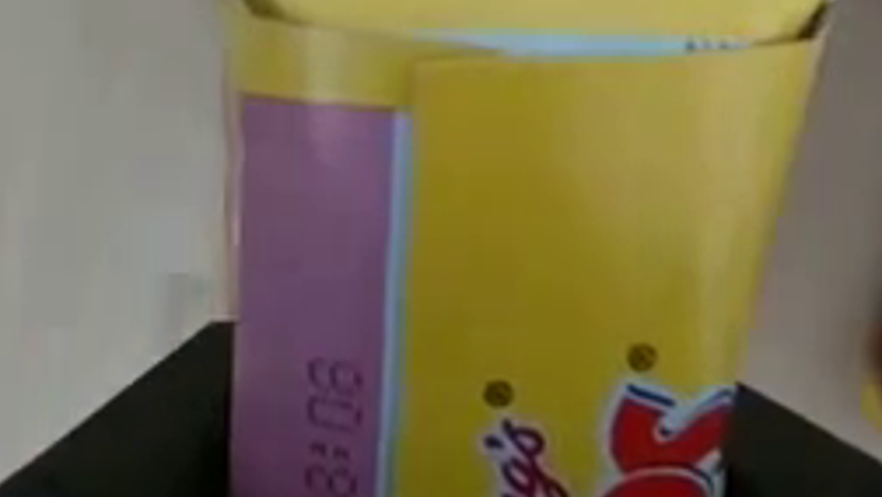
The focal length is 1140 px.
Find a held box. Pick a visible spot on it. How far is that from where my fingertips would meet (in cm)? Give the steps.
Where the fingertips would meet: at (416, 375), depth ≈ 10.9 cm
Held box: at (530, 418), depth ≈ 7.0 cm
Forward = object depth - fingertip depth = 7.0 - 10.9 = -3.9 cm
Right of the fingertips ≈ 0.3 cm
Down from the fingertips ≈ -0.4 cm
Distance = √(forward² + right² + down²) = √((-3.9)² + 0.3² + (-0.4)²) = 3.9 cm
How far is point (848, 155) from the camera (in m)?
0.269
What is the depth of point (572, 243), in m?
0.068
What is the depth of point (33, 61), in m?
0.282
